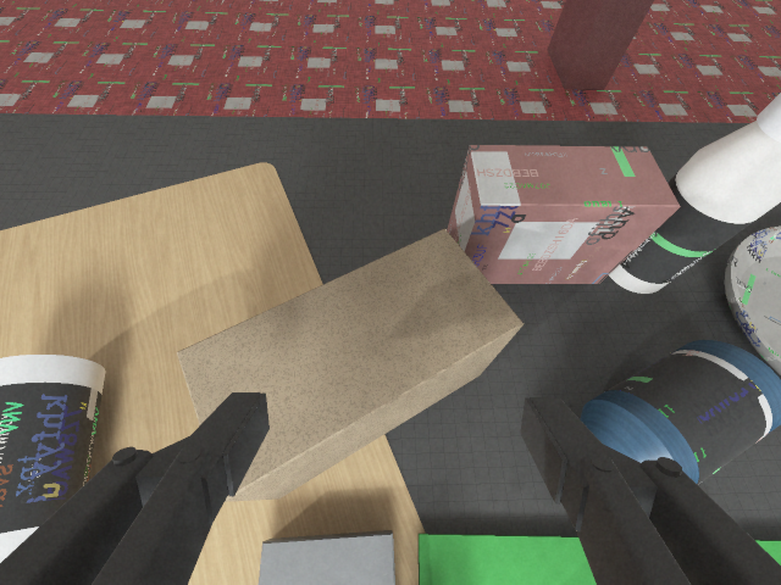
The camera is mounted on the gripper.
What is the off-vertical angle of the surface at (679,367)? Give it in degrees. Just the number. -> 40
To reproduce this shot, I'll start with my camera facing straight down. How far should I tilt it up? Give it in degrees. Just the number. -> 29
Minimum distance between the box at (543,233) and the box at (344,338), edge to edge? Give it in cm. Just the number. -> 2.5
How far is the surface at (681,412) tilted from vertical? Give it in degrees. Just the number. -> 79
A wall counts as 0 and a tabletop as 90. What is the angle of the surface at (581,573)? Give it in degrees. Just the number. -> 90
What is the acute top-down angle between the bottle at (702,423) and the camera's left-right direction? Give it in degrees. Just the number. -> 26
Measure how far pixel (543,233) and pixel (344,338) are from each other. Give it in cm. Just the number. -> 14.1
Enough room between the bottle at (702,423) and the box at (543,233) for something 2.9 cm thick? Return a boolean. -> True
